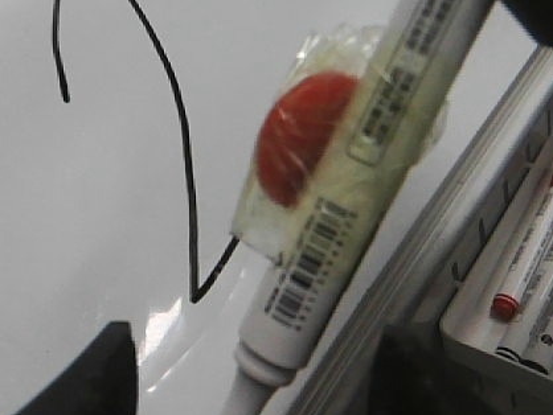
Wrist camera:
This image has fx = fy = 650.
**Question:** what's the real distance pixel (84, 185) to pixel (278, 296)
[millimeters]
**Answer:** 135 mm.

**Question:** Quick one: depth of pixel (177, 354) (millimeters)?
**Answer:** 228 mm.

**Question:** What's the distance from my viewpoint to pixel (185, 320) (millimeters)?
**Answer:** 233 mm.

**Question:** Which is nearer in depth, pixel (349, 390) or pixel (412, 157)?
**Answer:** Pixel (412, 157).

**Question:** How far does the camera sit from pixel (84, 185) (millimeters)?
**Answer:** 234 mm.

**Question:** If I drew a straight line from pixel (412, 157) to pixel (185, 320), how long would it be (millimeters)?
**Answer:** 139 mm.

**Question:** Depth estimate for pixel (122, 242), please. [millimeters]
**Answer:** 233 mm.

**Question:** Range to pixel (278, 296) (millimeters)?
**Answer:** 121 mm.

